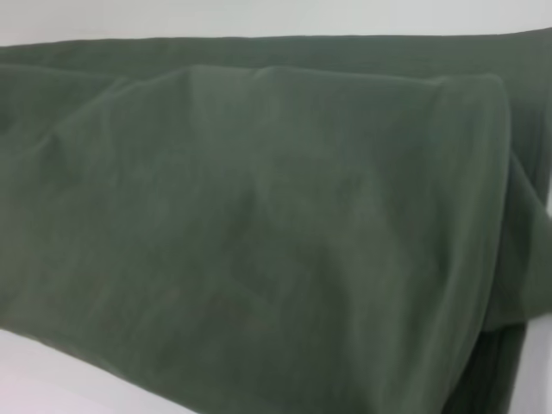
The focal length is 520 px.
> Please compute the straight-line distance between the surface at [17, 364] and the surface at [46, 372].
19 millimeters.
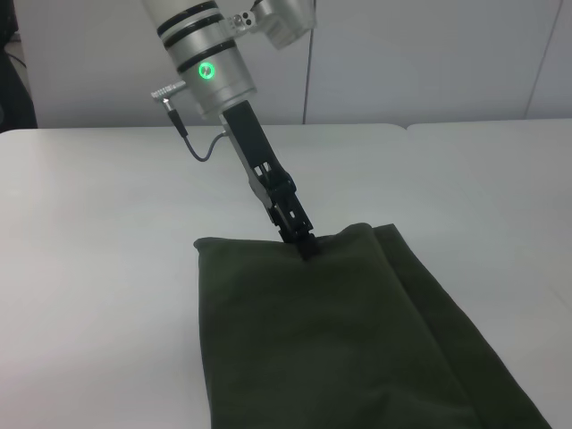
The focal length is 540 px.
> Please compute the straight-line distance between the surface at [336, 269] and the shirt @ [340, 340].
88 millimeters.
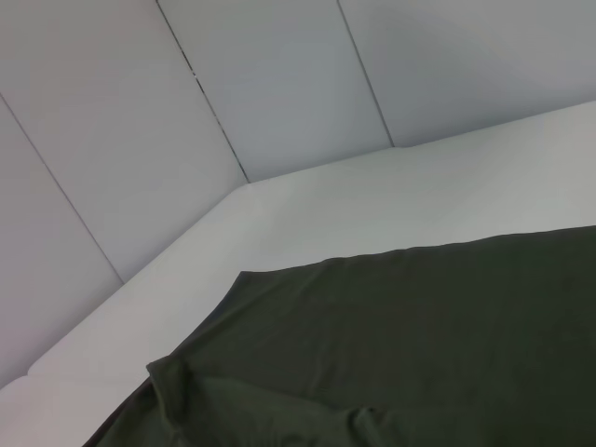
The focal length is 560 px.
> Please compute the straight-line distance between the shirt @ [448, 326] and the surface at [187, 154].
775 millimeters.
